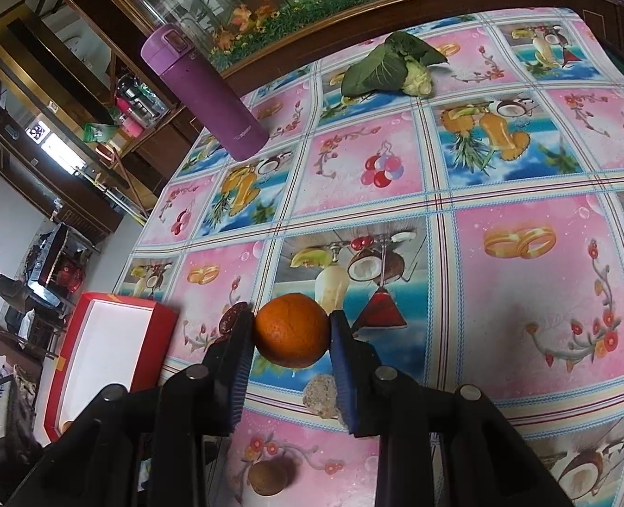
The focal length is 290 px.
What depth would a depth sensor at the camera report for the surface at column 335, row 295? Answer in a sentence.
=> It's about 20.1 cm away.
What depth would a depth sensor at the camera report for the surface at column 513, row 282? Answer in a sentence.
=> It's about 14.1 cm away.
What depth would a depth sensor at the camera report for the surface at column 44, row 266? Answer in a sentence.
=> It's about 230.3 cm away.
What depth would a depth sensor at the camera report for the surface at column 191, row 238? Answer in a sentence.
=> It's about 34.7 cm away.
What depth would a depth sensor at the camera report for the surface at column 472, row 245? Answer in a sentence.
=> It's about 16.7 cm away.
